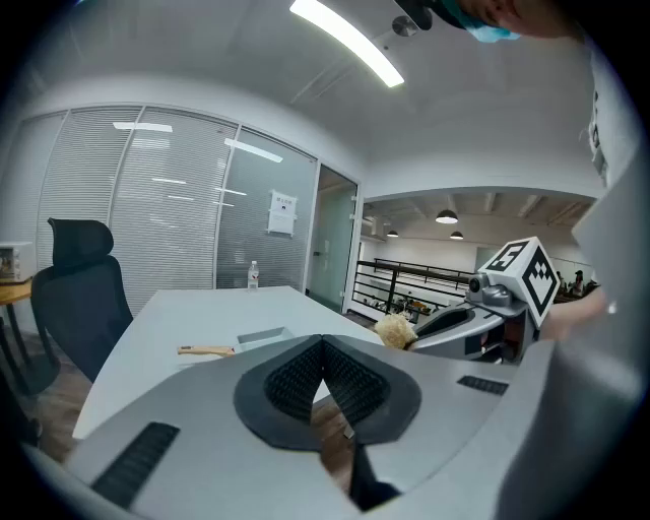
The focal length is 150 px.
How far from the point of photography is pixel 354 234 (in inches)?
86.77

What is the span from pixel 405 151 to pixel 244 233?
7.371 feet

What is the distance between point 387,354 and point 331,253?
2164mm

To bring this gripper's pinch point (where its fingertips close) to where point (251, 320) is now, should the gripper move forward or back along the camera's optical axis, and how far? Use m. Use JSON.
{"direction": "forward", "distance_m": 0.443}

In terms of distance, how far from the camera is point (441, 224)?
2426 mm

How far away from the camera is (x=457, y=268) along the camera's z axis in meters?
2.163

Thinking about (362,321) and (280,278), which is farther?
(362,321)

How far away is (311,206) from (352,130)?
5.024 feet

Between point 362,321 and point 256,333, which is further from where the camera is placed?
point 362,321

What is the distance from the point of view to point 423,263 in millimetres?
2680

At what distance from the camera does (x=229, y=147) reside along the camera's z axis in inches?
42.03

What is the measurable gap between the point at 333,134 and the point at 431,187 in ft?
4.673

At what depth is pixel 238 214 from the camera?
1249 mm

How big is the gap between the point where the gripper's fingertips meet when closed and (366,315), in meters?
2.320

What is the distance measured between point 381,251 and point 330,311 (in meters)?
2.963

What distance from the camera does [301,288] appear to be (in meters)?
1.762

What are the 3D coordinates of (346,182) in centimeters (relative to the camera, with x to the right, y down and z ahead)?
(38.9, -116.2, 208.0)

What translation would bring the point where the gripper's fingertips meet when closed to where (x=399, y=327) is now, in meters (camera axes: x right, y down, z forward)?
(0.070, 0.012, 0.023)

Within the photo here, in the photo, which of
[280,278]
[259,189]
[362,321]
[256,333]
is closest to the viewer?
[256,333]

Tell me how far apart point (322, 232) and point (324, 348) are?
212.0cm

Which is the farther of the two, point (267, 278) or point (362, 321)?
point (362, 321)

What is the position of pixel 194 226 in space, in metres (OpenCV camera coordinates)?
(-1.029, -0.280, 1.027)

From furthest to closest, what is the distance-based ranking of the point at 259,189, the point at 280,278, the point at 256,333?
the point at 280,278
the point at 259,189
the point at 256,333

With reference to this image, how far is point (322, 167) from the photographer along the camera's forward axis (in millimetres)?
1747

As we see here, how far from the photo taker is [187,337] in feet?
1.143

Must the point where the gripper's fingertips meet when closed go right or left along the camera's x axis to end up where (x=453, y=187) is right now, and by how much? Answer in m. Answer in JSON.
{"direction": "right", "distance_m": 1.398}

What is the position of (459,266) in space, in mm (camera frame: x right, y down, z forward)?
(2455, 98, 2142)
